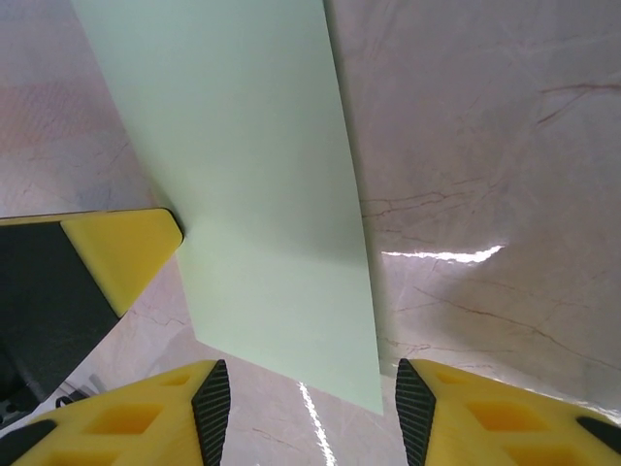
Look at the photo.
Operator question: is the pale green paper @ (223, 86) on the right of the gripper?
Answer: no
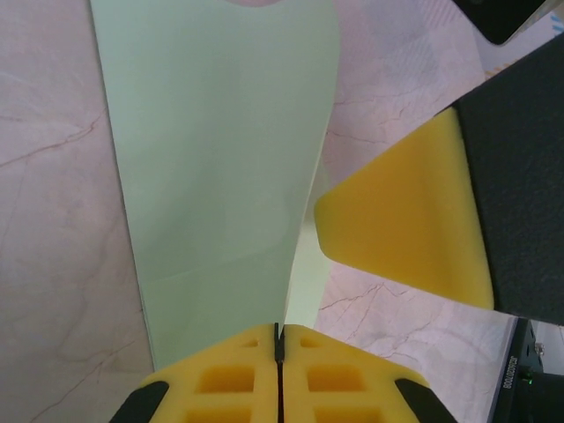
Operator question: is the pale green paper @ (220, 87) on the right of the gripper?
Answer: no
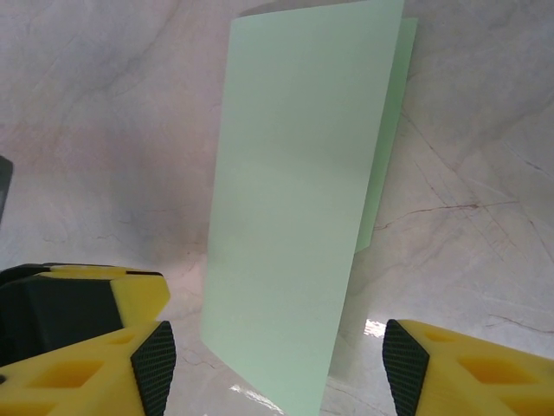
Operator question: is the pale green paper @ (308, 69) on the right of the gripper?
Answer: yes
